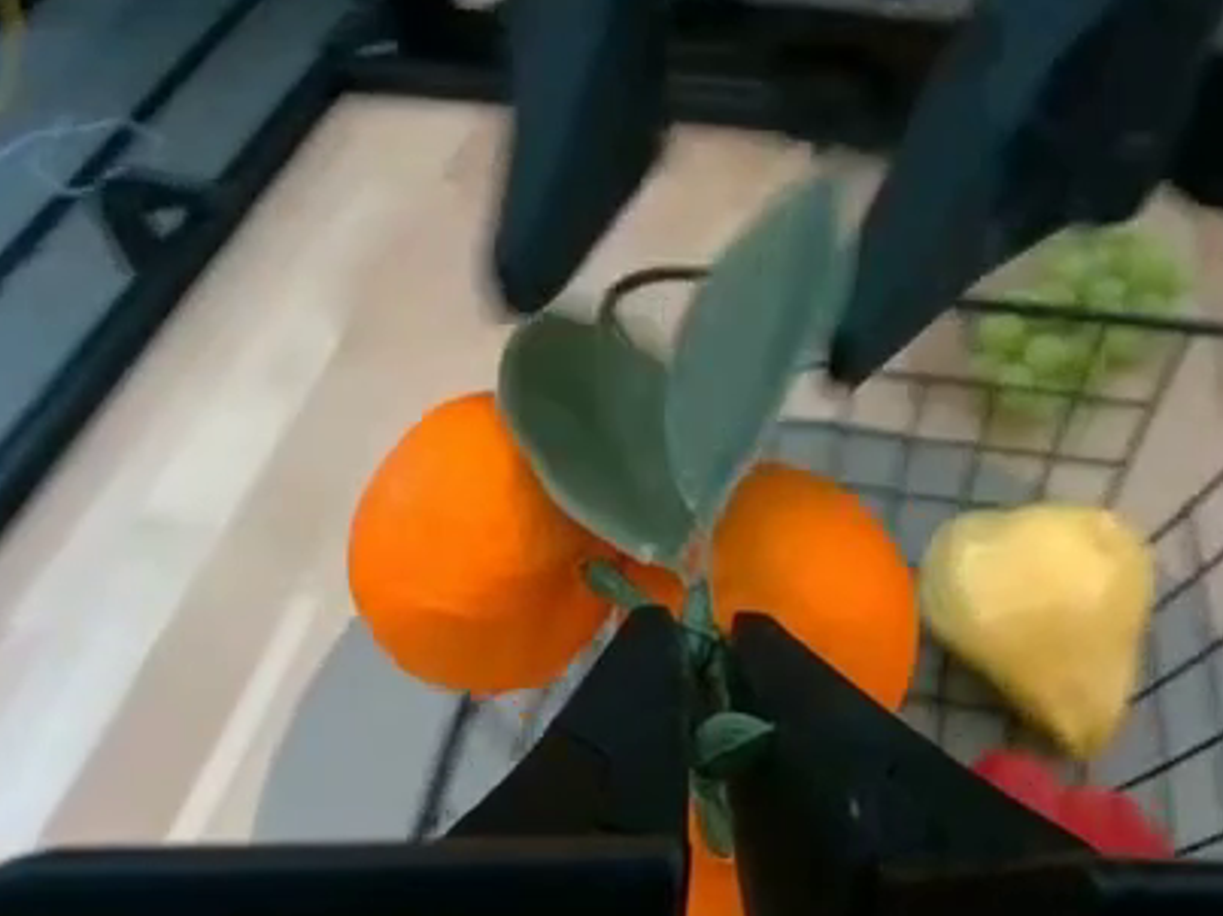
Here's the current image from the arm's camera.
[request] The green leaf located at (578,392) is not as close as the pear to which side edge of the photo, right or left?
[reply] Right.
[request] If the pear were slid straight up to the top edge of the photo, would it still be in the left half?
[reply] No.
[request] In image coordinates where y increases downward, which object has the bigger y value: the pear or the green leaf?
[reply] The pear.
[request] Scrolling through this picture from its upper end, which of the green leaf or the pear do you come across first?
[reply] The green leaf.
